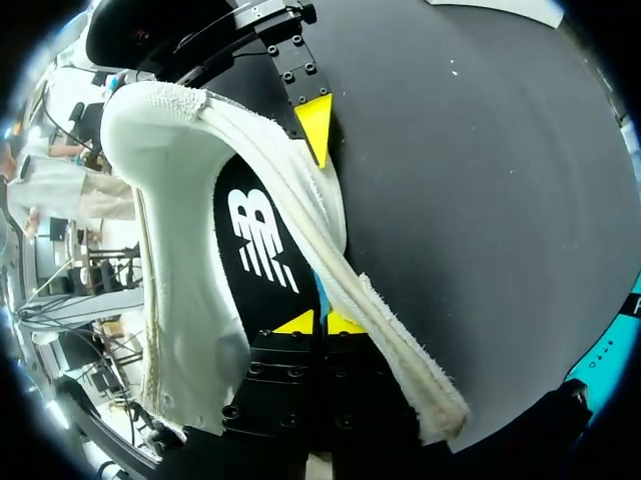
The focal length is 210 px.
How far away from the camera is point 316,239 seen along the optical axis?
0.217ft

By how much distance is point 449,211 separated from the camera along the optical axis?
10.8 cm

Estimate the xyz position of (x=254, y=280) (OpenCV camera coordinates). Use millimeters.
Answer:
(-36, 25, 111)

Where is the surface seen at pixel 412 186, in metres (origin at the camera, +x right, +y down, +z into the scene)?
(0.054, -0.029, 0.115)

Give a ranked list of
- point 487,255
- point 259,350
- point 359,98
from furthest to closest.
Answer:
1. point 359,98
2. point 487,255
3. point 259,350

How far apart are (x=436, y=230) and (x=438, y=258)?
0.016 metres

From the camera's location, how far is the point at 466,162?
0.103 m

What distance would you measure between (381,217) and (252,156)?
83mm

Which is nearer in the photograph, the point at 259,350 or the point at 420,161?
the point at 259,350

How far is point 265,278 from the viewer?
11.0 centimetres

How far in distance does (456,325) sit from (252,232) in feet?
0.437

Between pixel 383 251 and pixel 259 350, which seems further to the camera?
pixel 383 251

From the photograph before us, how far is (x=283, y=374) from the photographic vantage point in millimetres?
68

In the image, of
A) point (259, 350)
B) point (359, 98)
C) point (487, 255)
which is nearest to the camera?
point (259, 350)

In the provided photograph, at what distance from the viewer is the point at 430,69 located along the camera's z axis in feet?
0.349

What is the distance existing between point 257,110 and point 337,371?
18.7 centimetres

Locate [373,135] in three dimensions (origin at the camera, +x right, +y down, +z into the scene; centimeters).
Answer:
(3.3, -6.4, 12.2)

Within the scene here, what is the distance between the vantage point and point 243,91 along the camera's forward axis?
158 millimetres

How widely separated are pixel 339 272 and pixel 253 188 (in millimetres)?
67

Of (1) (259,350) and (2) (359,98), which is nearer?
(1) (259,350)

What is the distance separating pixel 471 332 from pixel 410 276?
6.0cm

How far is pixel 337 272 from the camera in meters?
0.067

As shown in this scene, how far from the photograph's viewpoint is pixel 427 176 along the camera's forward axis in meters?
0.112
